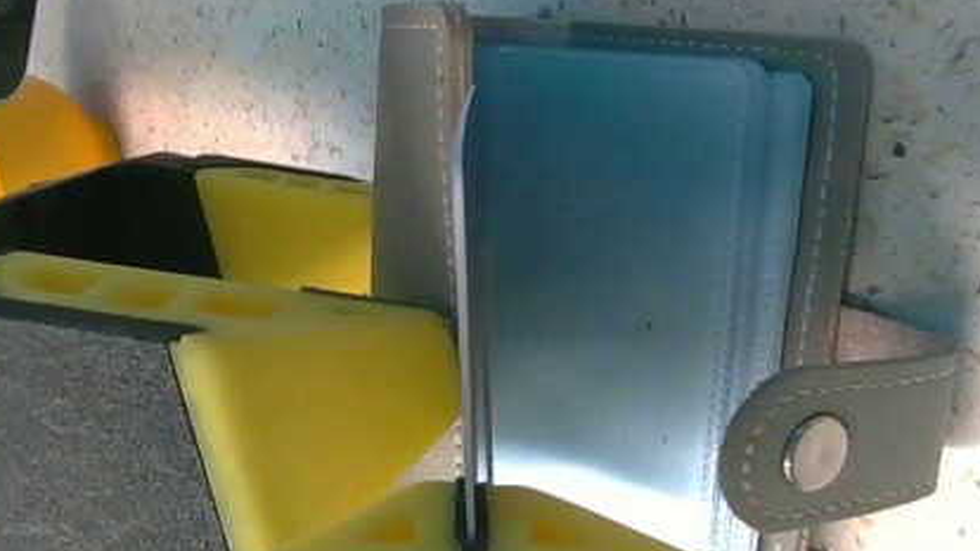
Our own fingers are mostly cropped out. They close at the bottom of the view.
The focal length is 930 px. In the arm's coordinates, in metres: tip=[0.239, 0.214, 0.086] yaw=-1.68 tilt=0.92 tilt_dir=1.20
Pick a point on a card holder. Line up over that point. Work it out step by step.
Card holder: pixel (706, 228)
Where the gripper would land: (885, 336)
Gap right in the picture ≈ -0.022 m
Gap up in the picture ≈ 0.016 m
Picture right, in the arm's axes = (cos(yaw), sin(yaw)) = (cos(-1.68), sin(-1.68)) = (-0.109, -0.994)
Picture up, in the arm's axes = (-sin(yaw), cos(yaw)) = (0.994, -0.109)
Move = gap right × picture right + gap up × picture up = -0.022 × (-0.109, -0.994) + 0.016 × (0.994, -0.109) = (0.018, 0.020) m
Target = tip + move = (0.239, 0.214) + (0.018, 0.020) = (0.257, 0.234) m
Distance to move = √(0.018² + 0.020²) = 0.027 m
Lined up to begin with (within 0.02 m)? 0.027 ≥ 0.02, so no
